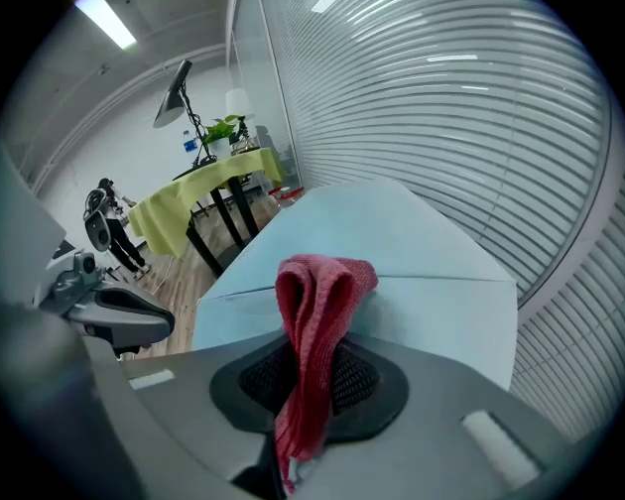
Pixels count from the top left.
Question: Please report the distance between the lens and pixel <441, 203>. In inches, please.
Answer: 11.7

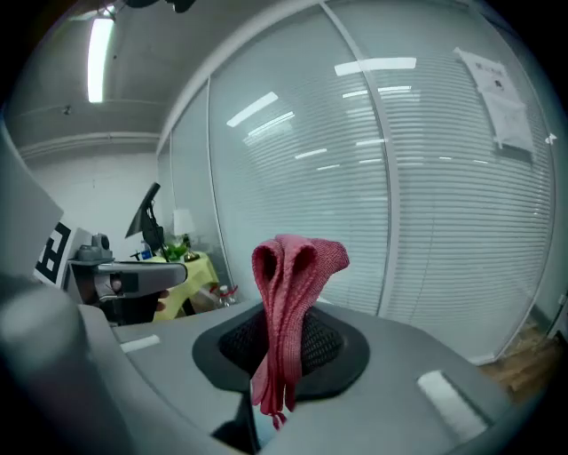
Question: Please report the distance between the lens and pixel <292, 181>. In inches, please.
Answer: 26.2

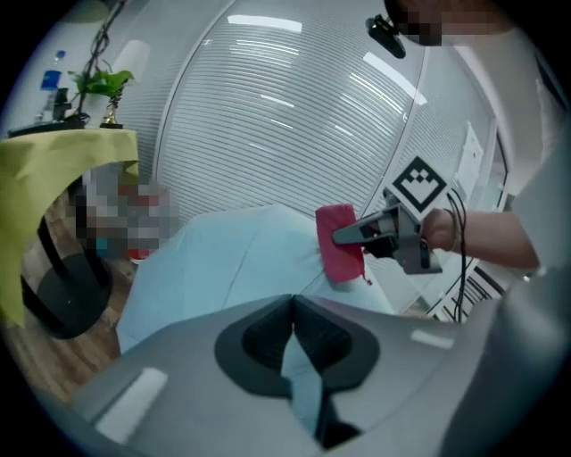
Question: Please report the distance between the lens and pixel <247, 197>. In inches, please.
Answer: 25.0

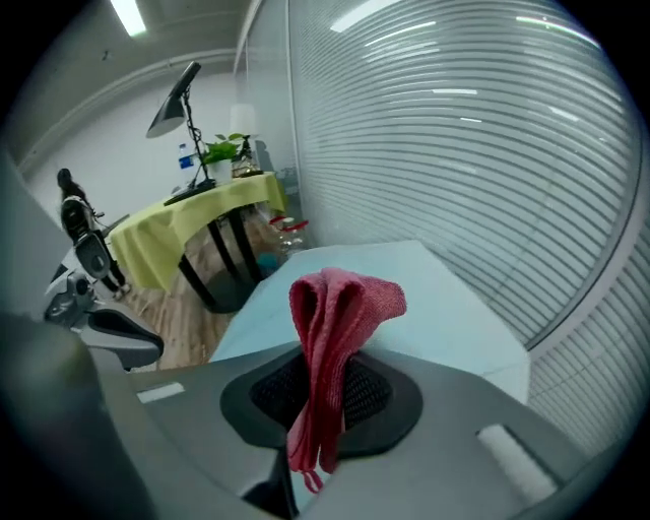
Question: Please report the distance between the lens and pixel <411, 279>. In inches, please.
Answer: 9.5

